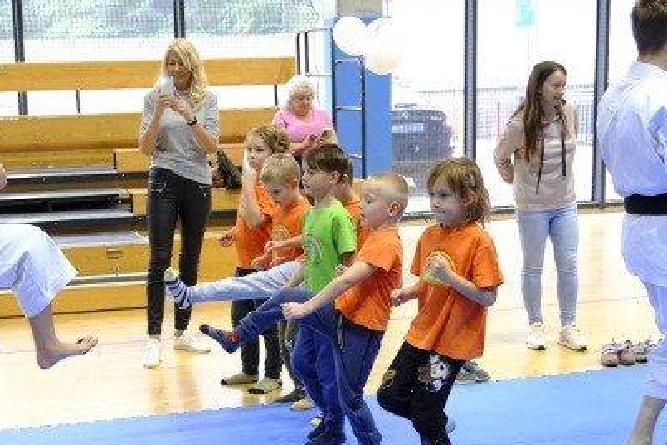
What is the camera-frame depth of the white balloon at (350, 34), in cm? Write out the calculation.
Edges: (351, 16), (351, 56)
Physical span across the line of sight ≈ 31.5 cm
Span in pixels = 56 - 16 = 40 px
Focal length ≈ 1140 px
Depth = focal length · physical span / span in pixels = 1140 · 31.5 / 40 = 897.8 cm
